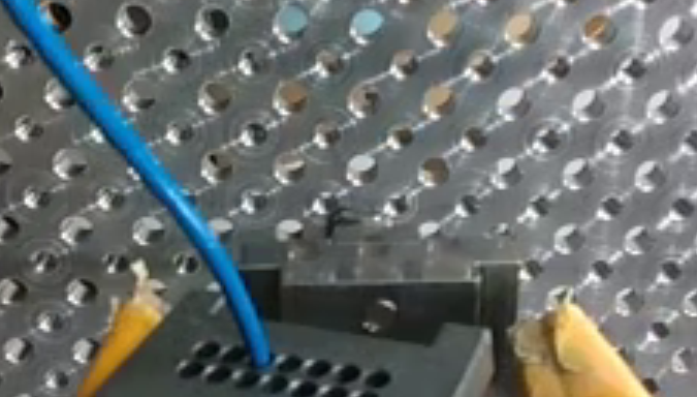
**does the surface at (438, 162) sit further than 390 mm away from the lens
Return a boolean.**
False

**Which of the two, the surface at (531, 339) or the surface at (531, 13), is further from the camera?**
surface at (531, 13)

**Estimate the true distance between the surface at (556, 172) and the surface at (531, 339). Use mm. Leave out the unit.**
137

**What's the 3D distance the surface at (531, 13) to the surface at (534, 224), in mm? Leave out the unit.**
61

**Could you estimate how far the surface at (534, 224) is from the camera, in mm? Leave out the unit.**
266

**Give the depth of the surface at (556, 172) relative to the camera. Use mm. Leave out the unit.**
260

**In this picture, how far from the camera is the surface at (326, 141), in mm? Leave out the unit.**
255

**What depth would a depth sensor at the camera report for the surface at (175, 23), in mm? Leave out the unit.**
241

